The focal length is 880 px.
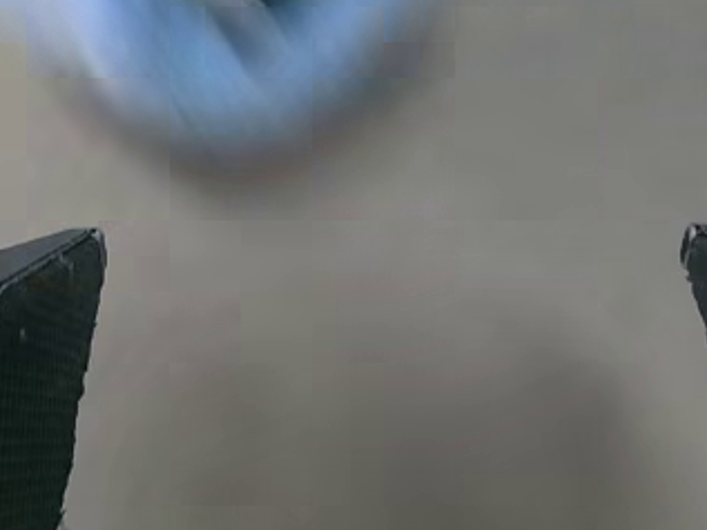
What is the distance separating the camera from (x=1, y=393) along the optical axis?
0.073 meters

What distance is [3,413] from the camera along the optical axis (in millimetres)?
74

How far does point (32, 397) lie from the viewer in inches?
3.17

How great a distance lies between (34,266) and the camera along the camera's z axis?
0.083 meters
